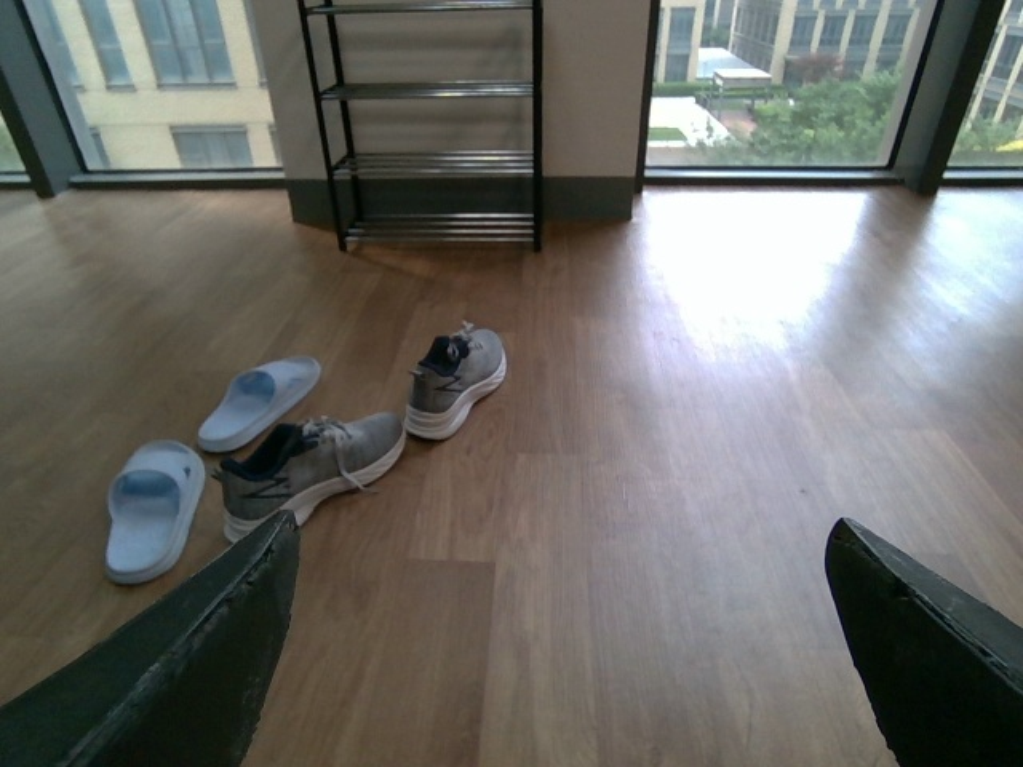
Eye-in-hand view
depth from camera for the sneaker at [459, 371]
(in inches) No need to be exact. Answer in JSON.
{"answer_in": 36}

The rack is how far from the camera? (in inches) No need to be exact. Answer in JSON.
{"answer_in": 65}

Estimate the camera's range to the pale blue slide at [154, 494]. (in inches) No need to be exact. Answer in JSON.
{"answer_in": 31}

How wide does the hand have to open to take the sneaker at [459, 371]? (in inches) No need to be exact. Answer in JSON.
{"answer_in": 4}

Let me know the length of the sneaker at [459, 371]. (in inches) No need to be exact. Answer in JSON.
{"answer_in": 8}

